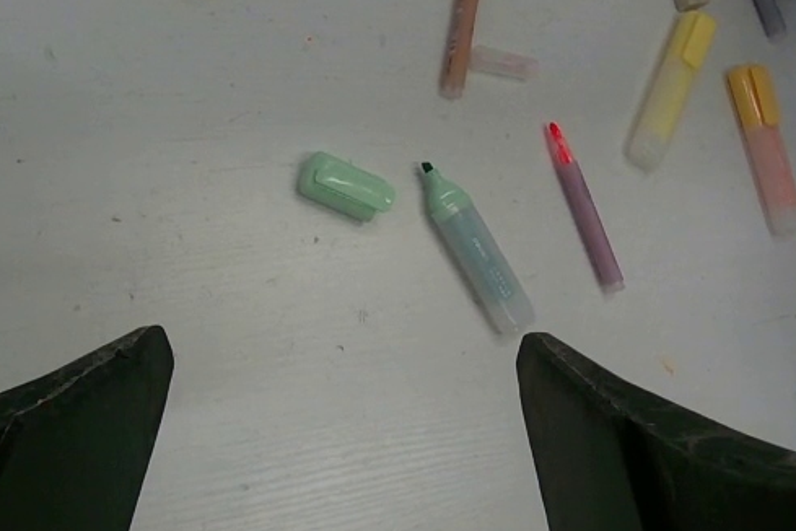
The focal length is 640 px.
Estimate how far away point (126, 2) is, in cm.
30.4
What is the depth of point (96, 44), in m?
0.297
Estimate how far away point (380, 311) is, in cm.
32.9
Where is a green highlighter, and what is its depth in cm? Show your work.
Location: (331, 181)
Endpoints: (301, 168), (387, 207)
Apparent size = sqrt((387 - 301)^2 + (207 - 168)^2) = 94 px
Actual size ≈ 4.7 cm
Depth = focal length * actual size / apparent size = 640 * 4.7 / 94 = 32.0 cm
